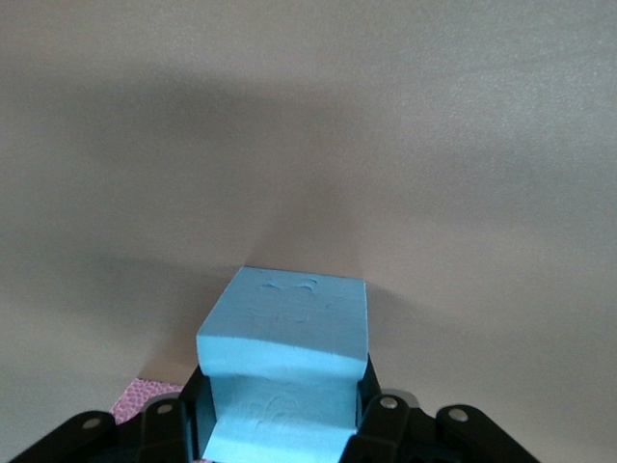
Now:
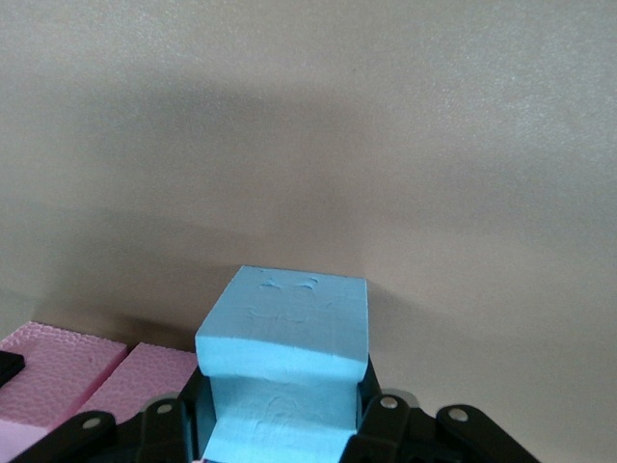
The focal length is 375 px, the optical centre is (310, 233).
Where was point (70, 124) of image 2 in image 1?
[64, 180]
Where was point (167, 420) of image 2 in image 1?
on the gripper
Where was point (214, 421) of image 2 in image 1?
on the gripper
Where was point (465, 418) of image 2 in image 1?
on the gripper
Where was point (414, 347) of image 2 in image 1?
[394, 382]
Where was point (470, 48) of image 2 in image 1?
[439, 114]
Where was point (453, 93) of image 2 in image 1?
[424, 154]
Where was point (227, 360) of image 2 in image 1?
moved
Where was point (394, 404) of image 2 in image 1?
on the gripper
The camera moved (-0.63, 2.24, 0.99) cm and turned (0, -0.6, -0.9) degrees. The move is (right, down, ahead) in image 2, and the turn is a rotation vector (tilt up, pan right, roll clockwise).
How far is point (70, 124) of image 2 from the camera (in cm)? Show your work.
In image 1: (64, 180)
Lens distortion: small
Corrected for the turn = (64, 180) rotated by (0, 0.6, 0.9) degrees = (70, 177)
Parallax in y = 177 − 124 = 53 px
Pixels from centre = 177 − 233 = -56 px
Depth = (focal length × move down − pixels from centre × move ahead) / parallax = (375 × 2.24 − (-56) × 0.99) / 53 = (840 − (-55.44)) / 53 = 895.44 / 53 = 16.9 cm
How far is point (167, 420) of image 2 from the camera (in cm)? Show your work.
In image 1: it moves with the camera, so can't triangulate
Depth by eye ≈ 10.7 cm
